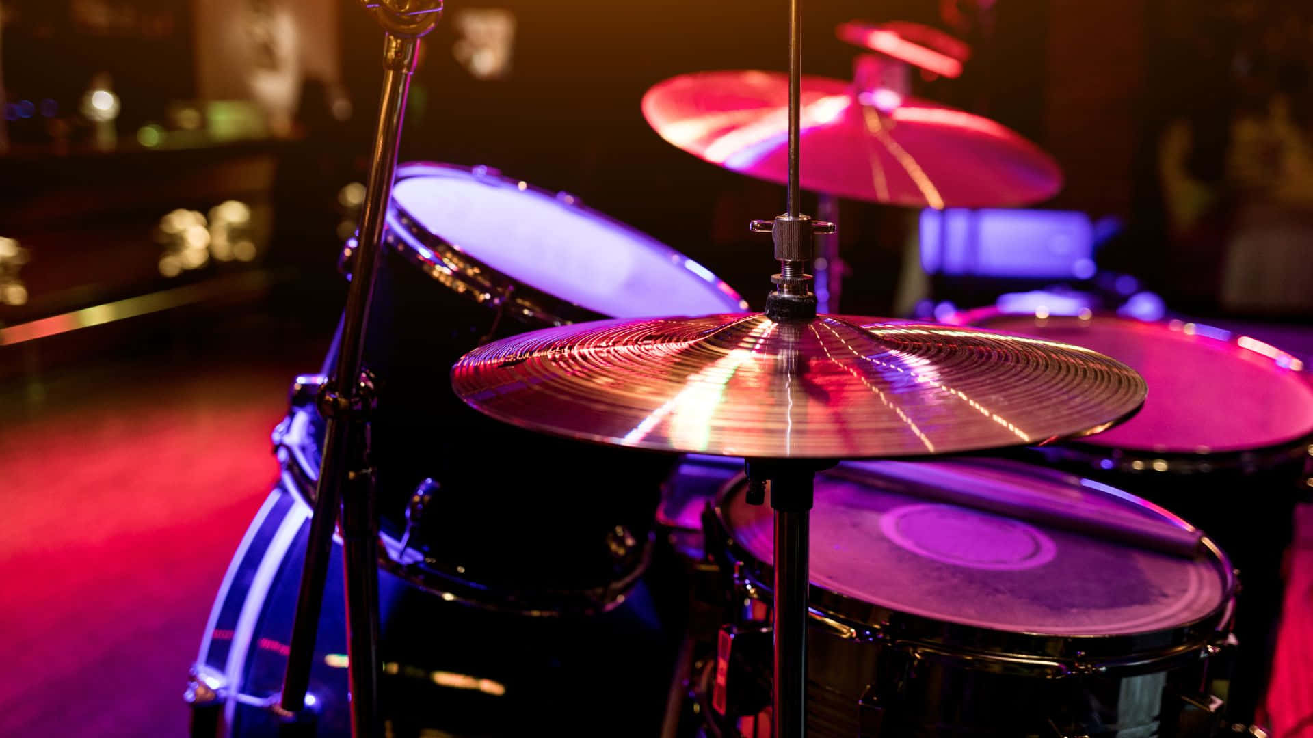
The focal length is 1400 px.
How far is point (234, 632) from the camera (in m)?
1.319
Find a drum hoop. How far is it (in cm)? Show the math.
Pixel: (985, 638)
Edges: (709, 552), (1214, 650)
Size in pixels = sqrt((1214 - 709)**2 + (650 - 552)**2) = 514 px
Real size ~ 35.5 cm
Depth = focal length * real size / size in pixels = 1400 * 35.5 / 514 = 96.7 cm
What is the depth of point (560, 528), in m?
1.218
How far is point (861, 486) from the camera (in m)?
1.248
